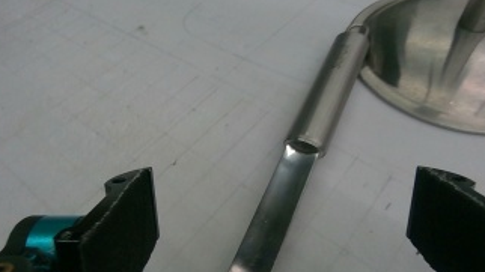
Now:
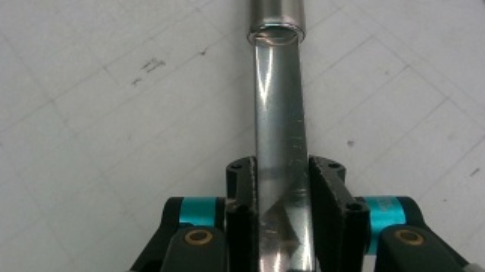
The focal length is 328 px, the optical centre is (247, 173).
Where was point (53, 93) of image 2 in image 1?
hidden
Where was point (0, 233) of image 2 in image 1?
out of view
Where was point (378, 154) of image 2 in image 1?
[316, 208]
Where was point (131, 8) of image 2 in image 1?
[116, 141]
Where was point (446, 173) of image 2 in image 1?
[368, 211]
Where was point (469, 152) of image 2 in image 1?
[380, 193]
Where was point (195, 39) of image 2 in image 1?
[166, 155]
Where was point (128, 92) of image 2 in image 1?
hidden
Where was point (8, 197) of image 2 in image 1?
out of view
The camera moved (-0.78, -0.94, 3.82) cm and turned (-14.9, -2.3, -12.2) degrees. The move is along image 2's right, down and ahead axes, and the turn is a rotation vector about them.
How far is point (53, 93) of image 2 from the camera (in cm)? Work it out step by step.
Match in image 1: hidden, so can't triangulate
Depth by eye ≈ 12.8 cm
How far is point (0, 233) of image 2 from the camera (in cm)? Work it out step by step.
Match in image 1: out of view, so can't triangulate
Depth by eye ≈ 11.0 cm
